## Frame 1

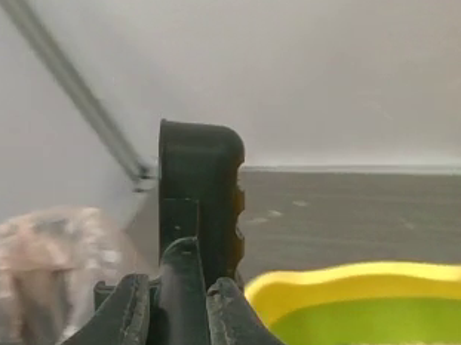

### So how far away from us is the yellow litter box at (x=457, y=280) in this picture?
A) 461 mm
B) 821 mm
A)

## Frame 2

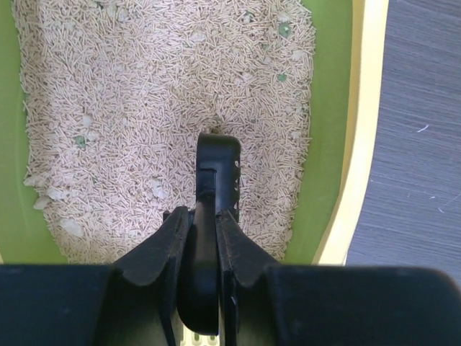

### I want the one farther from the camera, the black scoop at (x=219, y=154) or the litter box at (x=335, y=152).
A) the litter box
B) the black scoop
A)

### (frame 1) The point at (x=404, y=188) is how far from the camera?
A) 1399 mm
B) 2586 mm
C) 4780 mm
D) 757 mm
D)

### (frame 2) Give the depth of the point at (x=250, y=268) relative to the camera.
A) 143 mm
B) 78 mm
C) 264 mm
B)

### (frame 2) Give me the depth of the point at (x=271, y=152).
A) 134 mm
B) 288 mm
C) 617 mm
B)

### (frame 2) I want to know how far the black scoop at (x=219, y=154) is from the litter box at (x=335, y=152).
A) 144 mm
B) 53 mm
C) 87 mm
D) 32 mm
C)

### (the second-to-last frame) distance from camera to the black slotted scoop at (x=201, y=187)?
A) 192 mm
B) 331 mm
A)

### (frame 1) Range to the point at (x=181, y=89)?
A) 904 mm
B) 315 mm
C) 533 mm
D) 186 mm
A)

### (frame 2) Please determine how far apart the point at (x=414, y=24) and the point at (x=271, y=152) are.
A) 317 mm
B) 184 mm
B)

